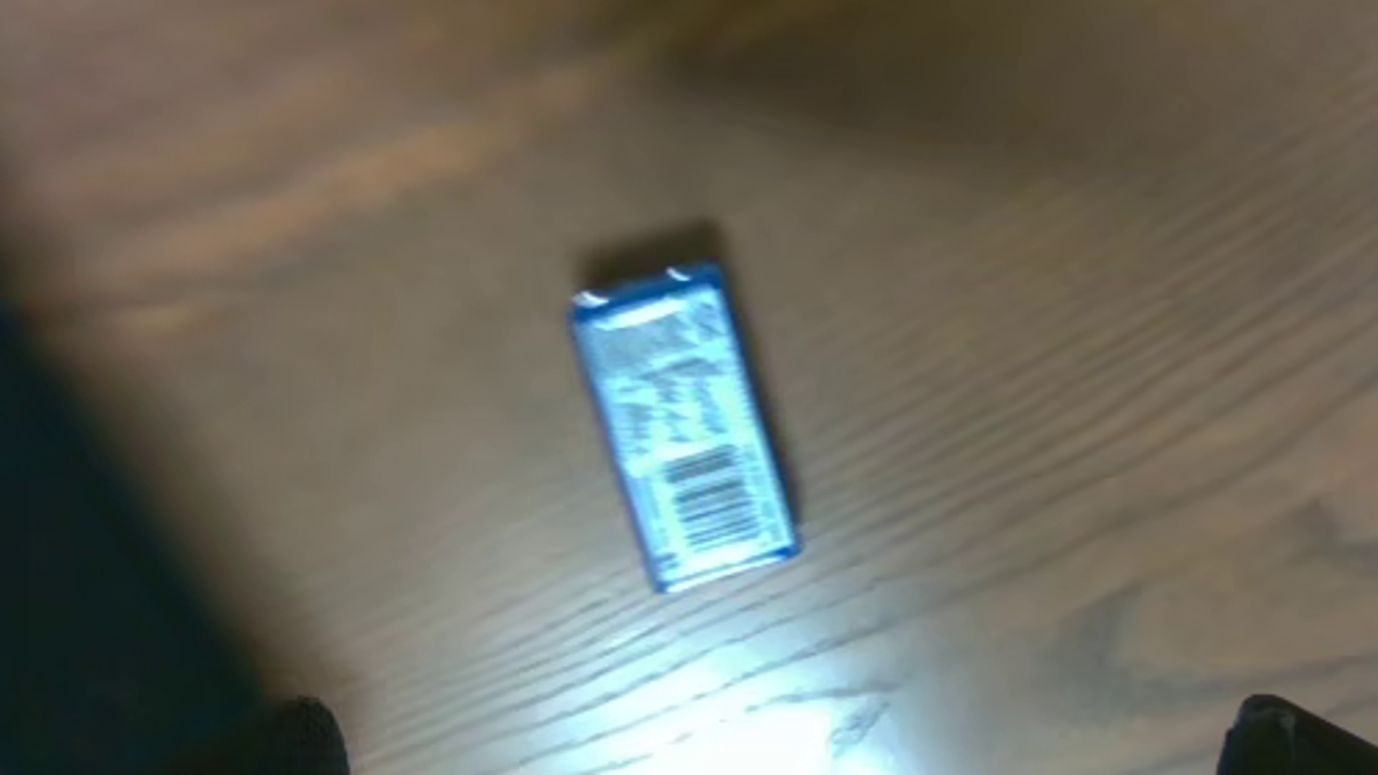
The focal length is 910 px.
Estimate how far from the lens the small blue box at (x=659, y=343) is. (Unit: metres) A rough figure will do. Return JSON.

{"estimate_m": 0.22}

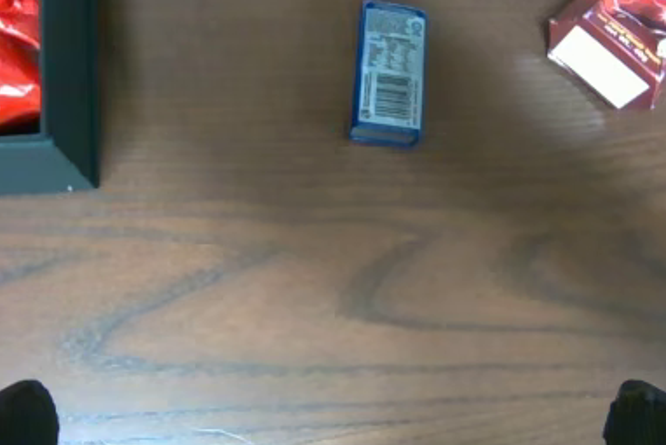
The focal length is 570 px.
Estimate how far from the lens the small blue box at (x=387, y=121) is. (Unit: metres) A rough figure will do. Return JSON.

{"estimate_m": 0.30}

